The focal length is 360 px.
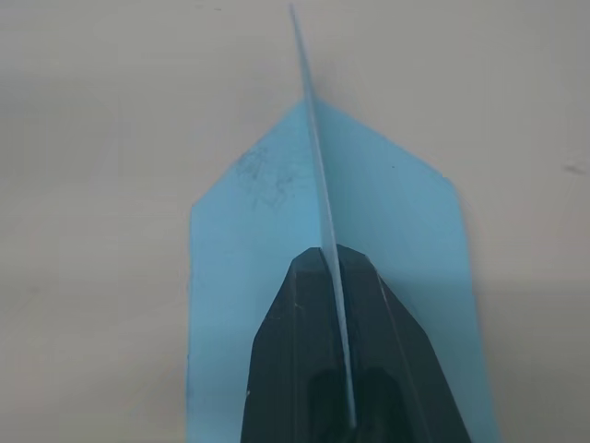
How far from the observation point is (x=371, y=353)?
62mm

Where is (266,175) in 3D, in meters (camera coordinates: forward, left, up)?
(0.115, 0.009, 0.014)

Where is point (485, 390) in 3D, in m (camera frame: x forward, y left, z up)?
(0.088, -0.047, -0.042)

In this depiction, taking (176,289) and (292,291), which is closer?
(292,291)

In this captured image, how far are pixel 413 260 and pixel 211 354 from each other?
6.0cm

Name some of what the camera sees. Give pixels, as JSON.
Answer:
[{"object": "folded light-blue paper wedge", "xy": [387, 222]}]

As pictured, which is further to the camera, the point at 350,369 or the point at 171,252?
the point at 171,252

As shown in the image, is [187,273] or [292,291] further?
[187,273]

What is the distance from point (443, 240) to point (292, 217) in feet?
0.147

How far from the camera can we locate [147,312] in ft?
0.326

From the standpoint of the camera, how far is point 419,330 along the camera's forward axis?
0.223 ft

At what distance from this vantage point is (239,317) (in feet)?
0.314

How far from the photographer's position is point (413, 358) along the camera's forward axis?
62 millimetres

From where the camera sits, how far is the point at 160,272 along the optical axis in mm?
104

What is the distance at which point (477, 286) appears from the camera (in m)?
0.100

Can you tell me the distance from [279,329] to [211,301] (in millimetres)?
37

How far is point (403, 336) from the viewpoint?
65 millimetres
